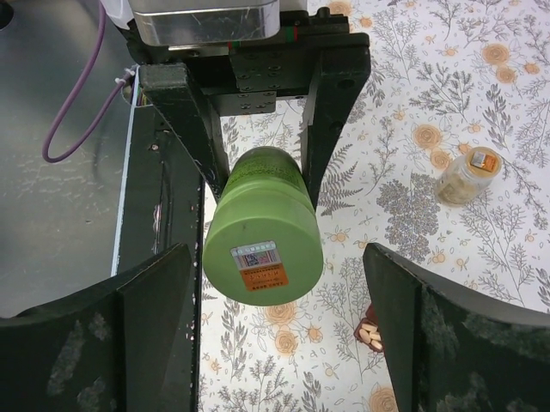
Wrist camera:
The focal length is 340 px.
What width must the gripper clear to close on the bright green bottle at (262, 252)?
0.043 m
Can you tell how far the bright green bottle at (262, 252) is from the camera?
0.132 m
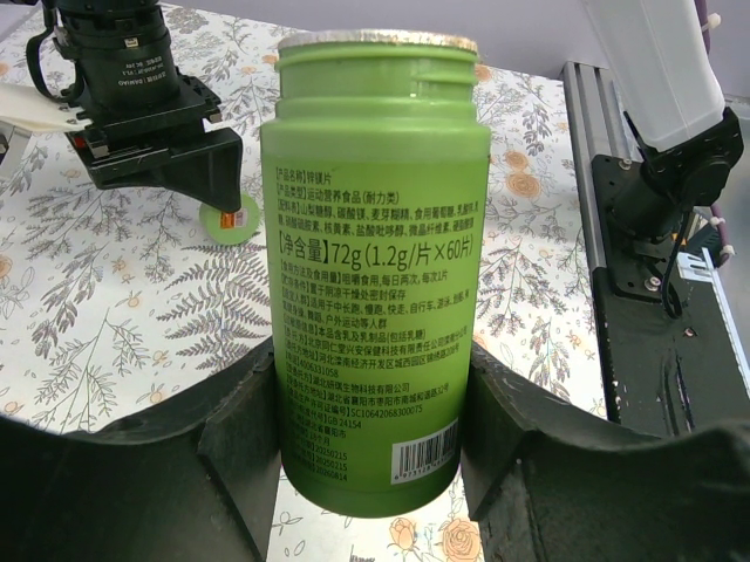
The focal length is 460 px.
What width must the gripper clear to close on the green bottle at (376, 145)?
0.045 m
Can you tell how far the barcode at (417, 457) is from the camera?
0.103 m
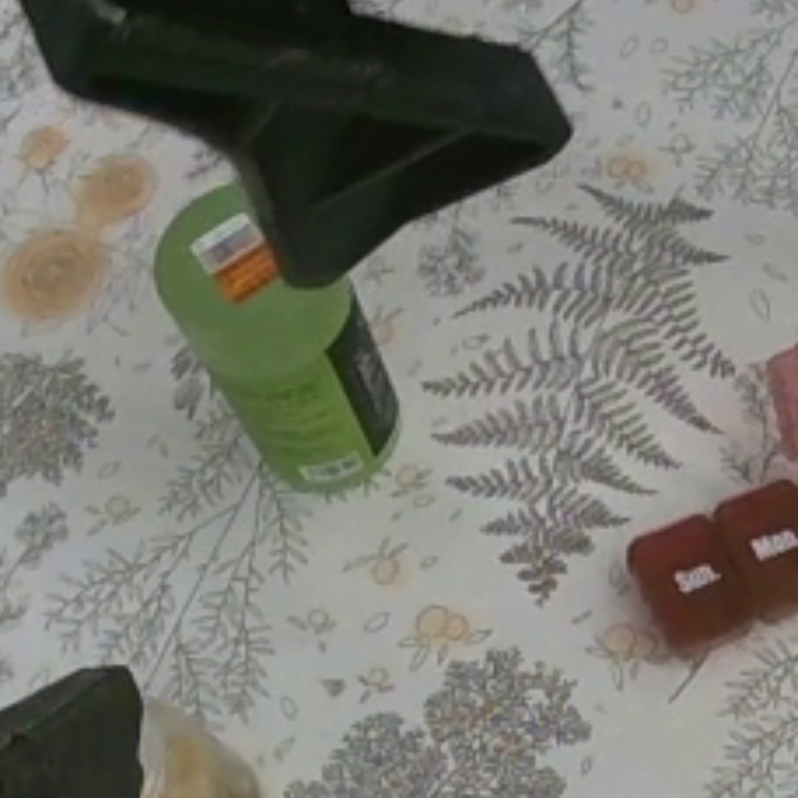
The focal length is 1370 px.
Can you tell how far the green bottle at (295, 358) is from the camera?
0.377 m
